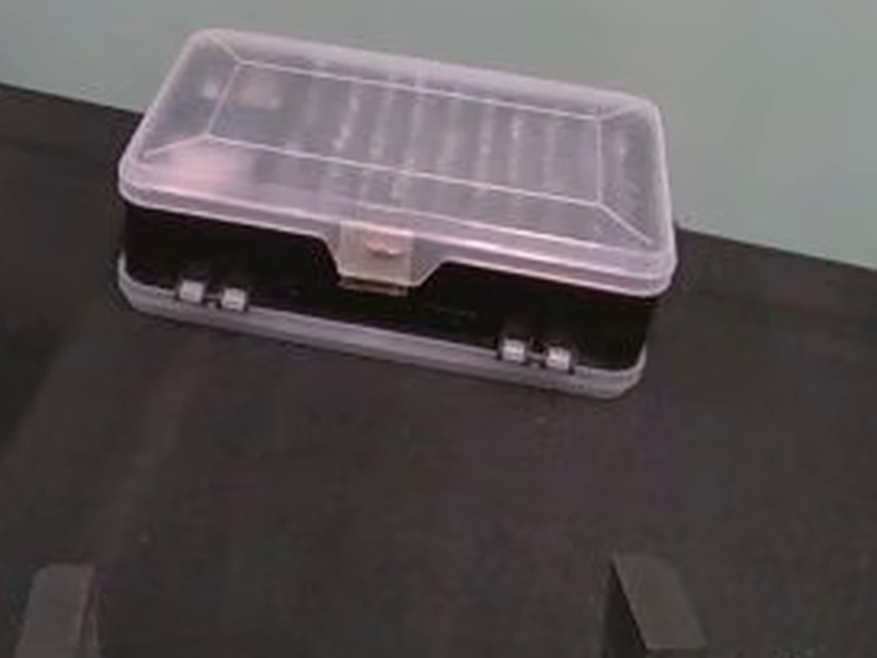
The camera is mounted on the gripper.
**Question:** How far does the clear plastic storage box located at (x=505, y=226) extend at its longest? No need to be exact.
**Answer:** Somewhere around 152 millimetres.

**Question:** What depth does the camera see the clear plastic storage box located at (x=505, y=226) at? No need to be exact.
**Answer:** That's 347 millimetres.

